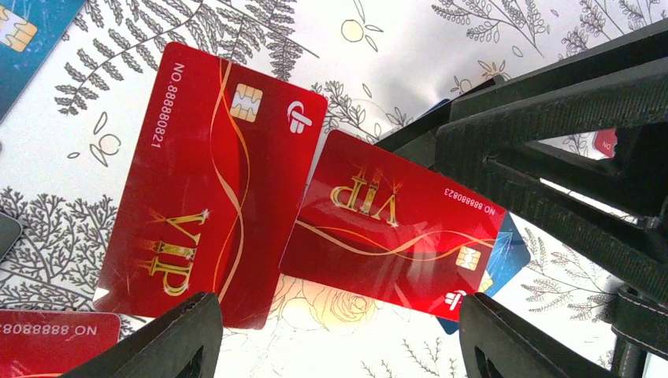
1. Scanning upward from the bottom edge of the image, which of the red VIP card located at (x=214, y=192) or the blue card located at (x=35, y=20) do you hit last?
the blue card
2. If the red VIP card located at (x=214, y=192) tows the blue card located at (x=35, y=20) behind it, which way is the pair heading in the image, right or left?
right
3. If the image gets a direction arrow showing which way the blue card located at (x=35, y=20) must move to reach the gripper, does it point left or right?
right
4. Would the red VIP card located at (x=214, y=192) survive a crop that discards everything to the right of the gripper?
yes
